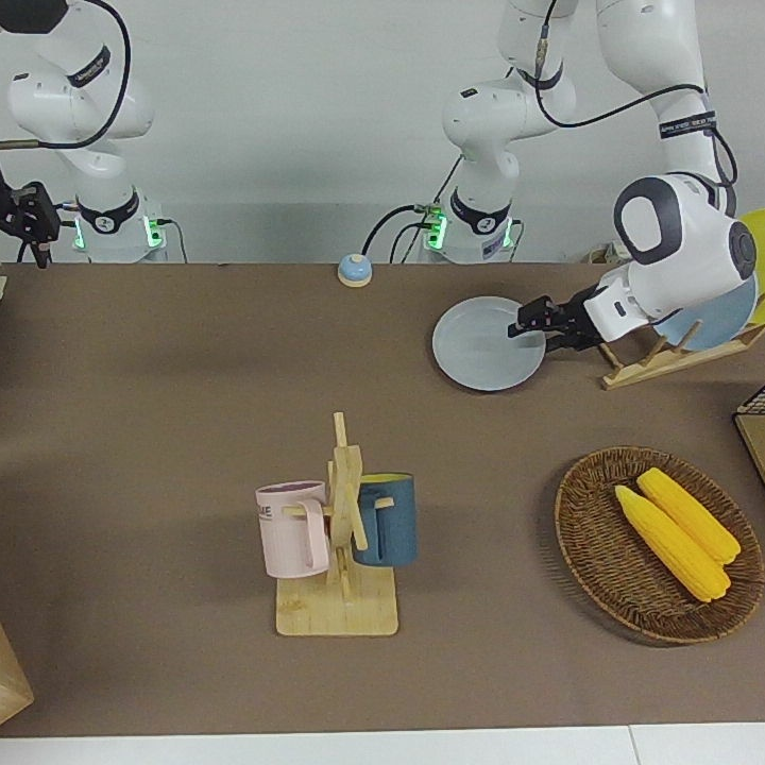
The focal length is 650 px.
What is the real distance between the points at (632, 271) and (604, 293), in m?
0.048
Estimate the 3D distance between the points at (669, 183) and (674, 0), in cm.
21.1
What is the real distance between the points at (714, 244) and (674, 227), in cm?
5.0
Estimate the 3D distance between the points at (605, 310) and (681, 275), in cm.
9.8
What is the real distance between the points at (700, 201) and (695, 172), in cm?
9.9
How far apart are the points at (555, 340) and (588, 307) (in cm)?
20.2
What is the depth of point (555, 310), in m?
0.981
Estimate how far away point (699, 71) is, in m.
0.836
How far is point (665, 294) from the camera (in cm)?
84.7
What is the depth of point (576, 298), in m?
0.965
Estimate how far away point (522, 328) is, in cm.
103.9
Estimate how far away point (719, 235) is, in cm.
78.3
